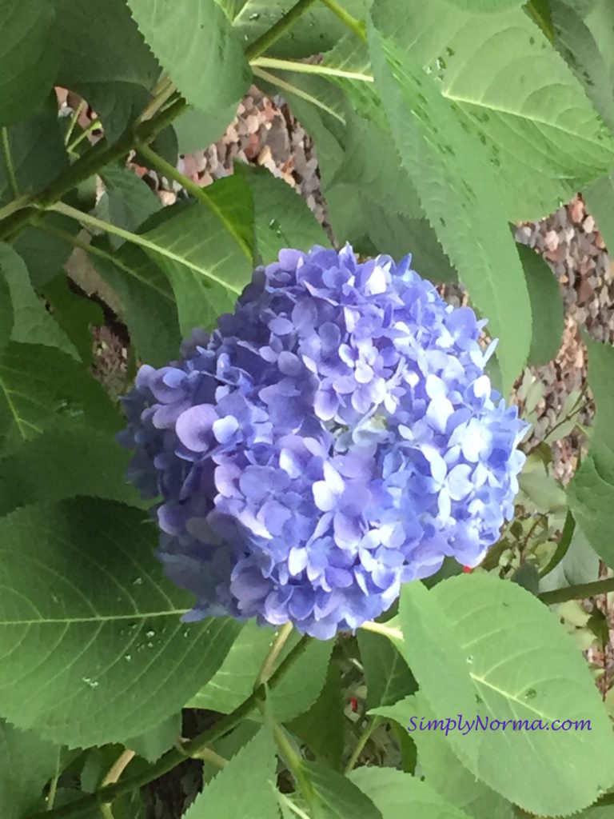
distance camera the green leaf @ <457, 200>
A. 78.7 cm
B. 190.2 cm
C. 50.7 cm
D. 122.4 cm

C

